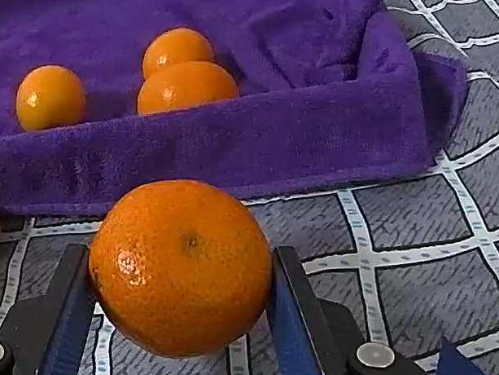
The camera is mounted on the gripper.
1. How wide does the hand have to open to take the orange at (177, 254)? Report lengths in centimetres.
4.0
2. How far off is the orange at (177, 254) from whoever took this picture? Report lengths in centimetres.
10.1
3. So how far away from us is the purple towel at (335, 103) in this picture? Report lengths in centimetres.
16.4
